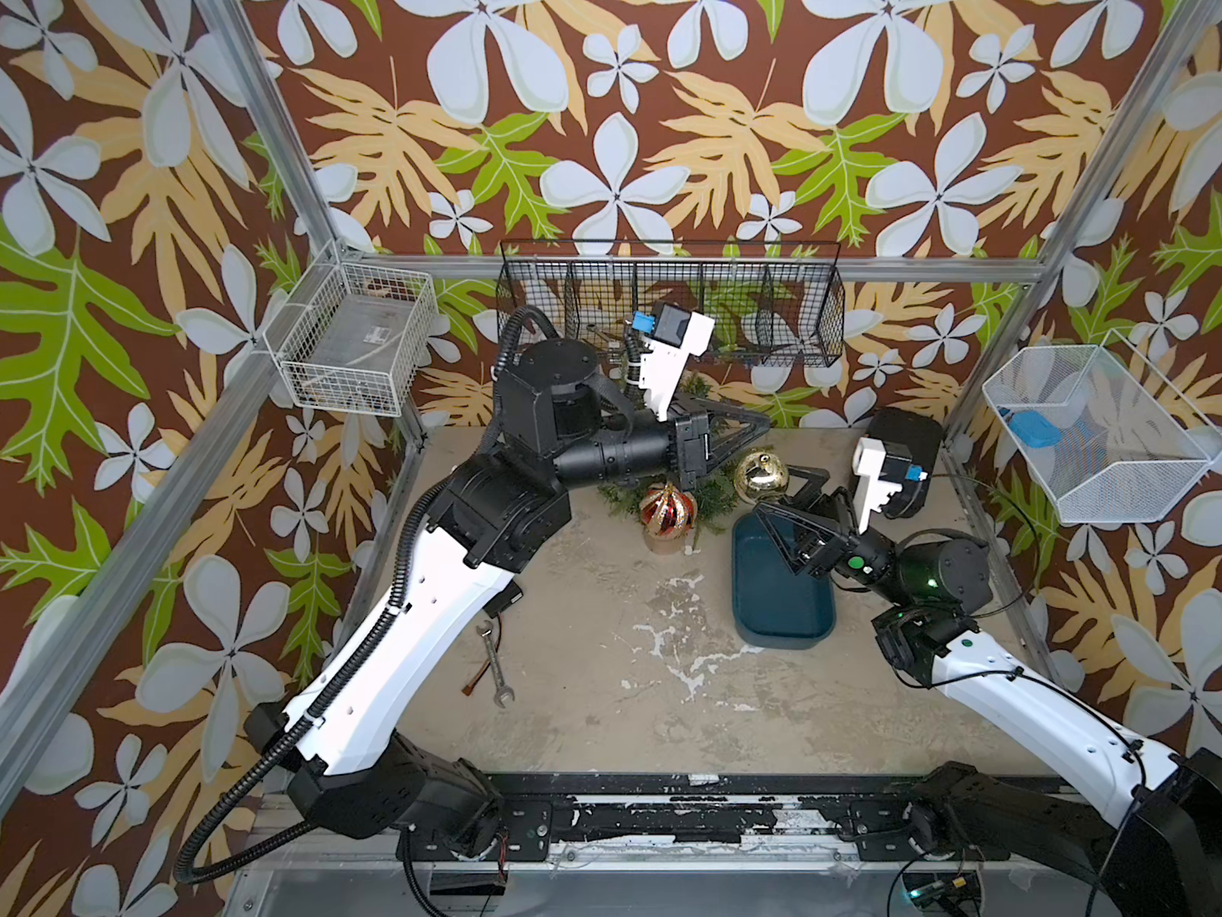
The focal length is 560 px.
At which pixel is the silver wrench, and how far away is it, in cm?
(484, 628), 93.9 cm
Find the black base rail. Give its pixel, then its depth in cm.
(716, 815), 77.4 cm
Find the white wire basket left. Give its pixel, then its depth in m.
(356, 338), 0.874 m
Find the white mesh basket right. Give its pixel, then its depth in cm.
(1127, 449), 80.1 cm
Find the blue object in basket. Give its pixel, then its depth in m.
(1033, 426), 0.880 m
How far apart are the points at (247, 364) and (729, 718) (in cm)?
83.9
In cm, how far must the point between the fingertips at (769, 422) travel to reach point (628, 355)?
14.2
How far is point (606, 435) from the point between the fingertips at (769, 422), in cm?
15.2
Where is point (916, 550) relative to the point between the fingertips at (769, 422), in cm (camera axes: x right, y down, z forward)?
15.3, 12.0, 4.4
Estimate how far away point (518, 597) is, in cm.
96.6
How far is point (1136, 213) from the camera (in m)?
0.793
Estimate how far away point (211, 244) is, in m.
0.695
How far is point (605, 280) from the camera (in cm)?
95.0
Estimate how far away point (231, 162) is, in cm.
72.9
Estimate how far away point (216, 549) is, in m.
0.696
